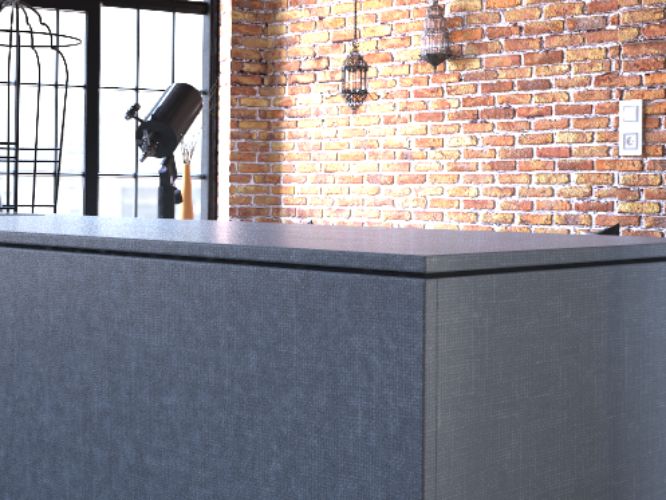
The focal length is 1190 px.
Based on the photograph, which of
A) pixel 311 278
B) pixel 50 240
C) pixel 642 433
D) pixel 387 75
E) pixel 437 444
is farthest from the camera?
pixel 387 75

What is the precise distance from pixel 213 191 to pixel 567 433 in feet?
20.3

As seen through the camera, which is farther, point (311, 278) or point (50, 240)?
point (50, 240)

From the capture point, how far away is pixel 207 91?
7.44 meters

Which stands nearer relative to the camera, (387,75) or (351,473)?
(351,473)

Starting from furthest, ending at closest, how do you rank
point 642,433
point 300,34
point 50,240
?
point 300,34
point 50,240
point 642,433

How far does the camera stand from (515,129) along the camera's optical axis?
5.90m

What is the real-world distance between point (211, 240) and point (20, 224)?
72 centimetres

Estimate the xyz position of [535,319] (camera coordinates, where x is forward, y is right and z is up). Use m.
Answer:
(1.30, 0.22, -0.08)

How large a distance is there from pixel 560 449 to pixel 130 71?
43.9 meters

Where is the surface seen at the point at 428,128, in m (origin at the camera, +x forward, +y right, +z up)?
(6.35, 0.51, 0.66)

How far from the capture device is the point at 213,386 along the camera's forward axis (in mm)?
1438

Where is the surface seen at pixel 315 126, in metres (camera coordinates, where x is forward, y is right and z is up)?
(7.01, -0.10, 0.73)

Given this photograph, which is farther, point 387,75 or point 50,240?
point 387,75

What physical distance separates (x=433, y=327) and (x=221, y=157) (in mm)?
6257

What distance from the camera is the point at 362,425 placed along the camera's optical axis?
4.11 feet

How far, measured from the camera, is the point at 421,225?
6403mm

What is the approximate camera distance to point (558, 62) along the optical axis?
224 inches

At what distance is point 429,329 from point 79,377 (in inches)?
25.3

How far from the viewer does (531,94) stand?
5.82m

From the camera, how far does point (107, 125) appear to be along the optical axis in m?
44.0

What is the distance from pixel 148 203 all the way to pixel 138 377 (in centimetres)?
4341

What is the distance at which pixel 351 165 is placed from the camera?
680 centimetres
